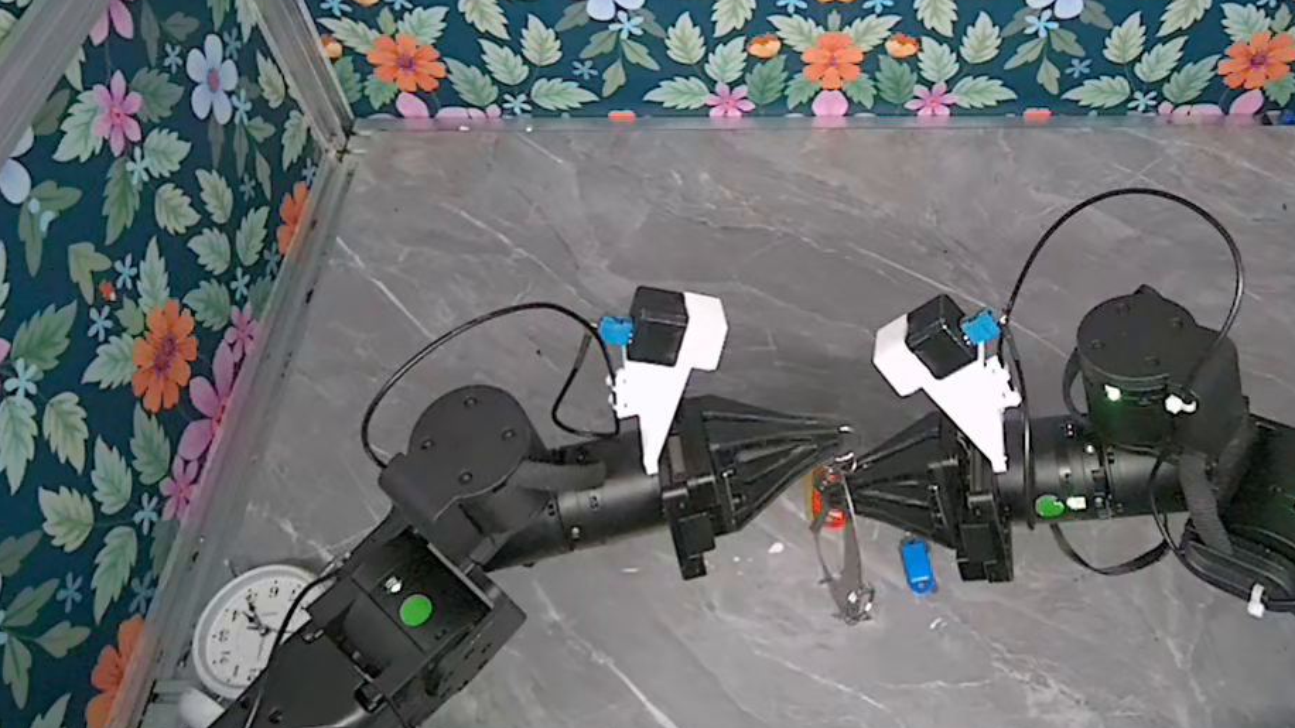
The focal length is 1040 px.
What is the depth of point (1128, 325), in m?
0.51
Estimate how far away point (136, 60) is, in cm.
91.8
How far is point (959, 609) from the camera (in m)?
0.88
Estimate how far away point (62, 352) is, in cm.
82.6
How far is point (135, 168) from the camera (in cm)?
91.2
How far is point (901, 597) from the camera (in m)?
0.88
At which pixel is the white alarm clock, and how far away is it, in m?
(253, 612), 0.836 m
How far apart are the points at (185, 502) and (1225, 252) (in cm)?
107.9
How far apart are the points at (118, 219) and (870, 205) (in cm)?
72.0
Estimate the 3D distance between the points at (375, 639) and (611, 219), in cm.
67.5
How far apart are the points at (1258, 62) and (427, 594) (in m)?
1.07
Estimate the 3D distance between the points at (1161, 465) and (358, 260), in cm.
87.7
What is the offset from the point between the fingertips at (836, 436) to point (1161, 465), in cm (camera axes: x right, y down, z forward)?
15.5, -0.1, -7.5
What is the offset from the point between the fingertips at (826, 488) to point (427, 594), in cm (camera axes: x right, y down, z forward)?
-20.4, 3.2, -8.3
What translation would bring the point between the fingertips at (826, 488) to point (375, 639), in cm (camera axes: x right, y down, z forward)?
-22.4, 4.8, -9.9
